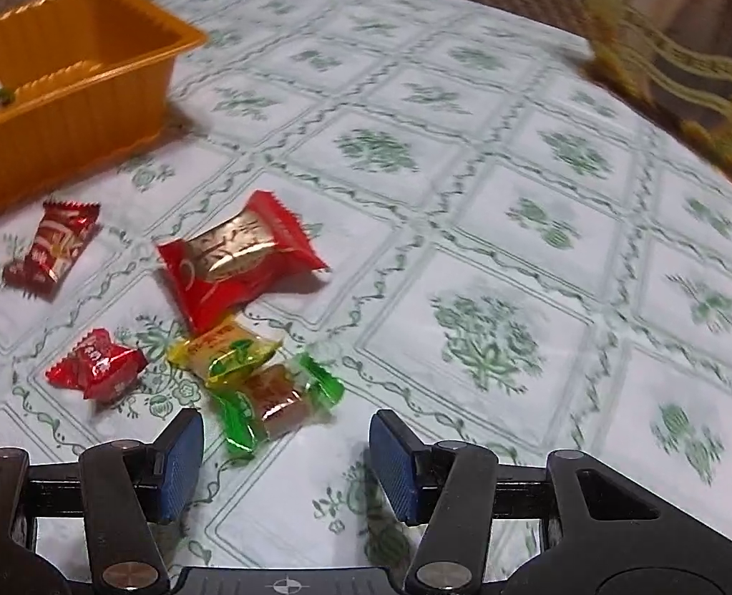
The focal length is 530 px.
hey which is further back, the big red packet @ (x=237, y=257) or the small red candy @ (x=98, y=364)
big red packet
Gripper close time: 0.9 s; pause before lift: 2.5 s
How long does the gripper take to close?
The gripper takes 0.9 s to close.
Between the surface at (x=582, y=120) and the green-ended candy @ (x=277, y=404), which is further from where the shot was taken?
surface at (x=582, y=120)
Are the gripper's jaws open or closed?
The gripper's jaws are open, with a gap between them.
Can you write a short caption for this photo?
A robot gripper reaches toward a few wrapped sweets scattered on a patterned tablecloth.
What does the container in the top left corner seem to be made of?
It seems to be made of plastic.
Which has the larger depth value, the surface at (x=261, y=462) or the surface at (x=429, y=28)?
surface at (x=429, y=28)
